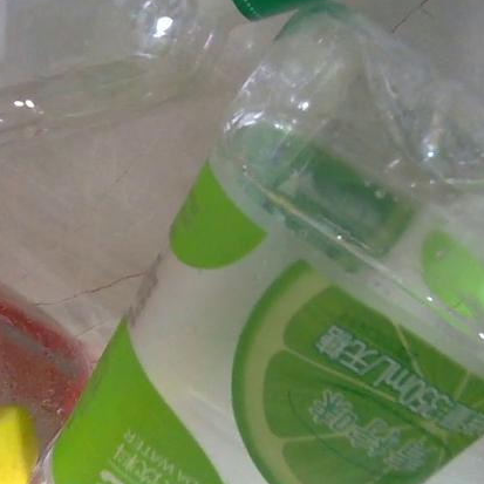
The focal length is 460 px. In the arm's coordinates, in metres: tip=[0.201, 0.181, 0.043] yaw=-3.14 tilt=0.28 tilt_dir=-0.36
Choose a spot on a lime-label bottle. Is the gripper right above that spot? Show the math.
Lime-label bottle: at (355, 321)
Where the gripper would land: (263, 425)
Error right in the image ≈ 0.018 m
Error up in the image ≈ 0.039 m
Image right, in the arm's axes = (cos(yaw), sin(yaw)) = (cos(-3.14), sin(-3.14)) = (-1.000, -0.002)
Image up, in the arm's axes = (-sin(yaw), cos(yaw)) = (0.002, -1.000)
Move = error right * image right + error up * image up = 0.018 * (-1.000, -0.002) + 0.039 * (0.002, -1.000) = (-0.018, -0.039) m
Goal = tip + move = (0.201, 0.181) + (-0.018, -0.039) = (0.183, 0.142) m
Distance to move = sqrt((-0.018)^2 + (-0.039)^2) = 0.043 m
Lined up (within 0.02 m)? 0.043 >= 0.02, so no
